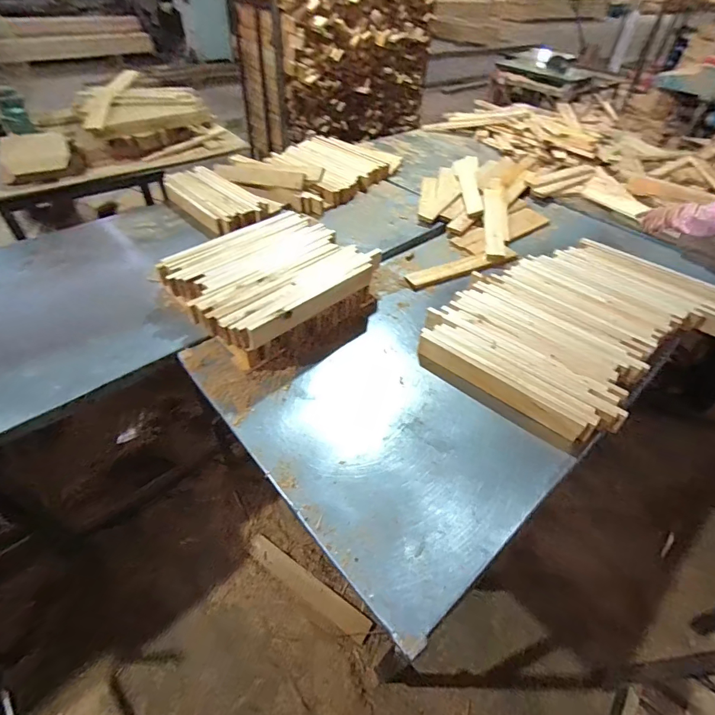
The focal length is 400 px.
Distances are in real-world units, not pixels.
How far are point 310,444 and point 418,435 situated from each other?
26.6 cm

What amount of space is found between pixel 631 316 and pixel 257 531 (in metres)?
1.426

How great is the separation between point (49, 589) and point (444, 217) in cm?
190.6

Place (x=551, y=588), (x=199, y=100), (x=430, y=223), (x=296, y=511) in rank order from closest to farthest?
1. (x=296, y=511)
2. (x=551, y=588)
3. (x=430, y=223)
4. (x=199, y=100)

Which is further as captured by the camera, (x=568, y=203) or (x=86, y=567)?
(x=568, y=203)

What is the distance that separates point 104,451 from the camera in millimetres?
1597

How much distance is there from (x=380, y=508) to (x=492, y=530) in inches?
9.22

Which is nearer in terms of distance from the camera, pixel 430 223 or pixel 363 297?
pixel 363 297

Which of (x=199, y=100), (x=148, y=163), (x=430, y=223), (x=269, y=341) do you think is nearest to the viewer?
(x=269, y=341)

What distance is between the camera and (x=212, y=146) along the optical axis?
220.3cm

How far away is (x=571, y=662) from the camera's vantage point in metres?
1.184

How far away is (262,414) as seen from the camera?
1013mm

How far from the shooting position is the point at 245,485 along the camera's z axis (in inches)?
60.97

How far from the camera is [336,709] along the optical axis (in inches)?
43.87

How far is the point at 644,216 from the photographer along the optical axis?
5.773 feet

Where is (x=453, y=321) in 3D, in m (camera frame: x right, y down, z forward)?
(0.292, -0.109, 1.227)

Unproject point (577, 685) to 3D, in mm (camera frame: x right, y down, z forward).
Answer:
(627, 936, 1154)

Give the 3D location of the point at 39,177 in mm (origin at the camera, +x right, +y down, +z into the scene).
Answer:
(-1415, -800, 1801)

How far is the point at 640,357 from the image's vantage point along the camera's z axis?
1.130 metres

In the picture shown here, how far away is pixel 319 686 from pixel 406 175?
2.199 metres

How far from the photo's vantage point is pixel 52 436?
4.554 ft

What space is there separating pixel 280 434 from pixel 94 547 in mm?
848

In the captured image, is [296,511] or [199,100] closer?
[296,511]
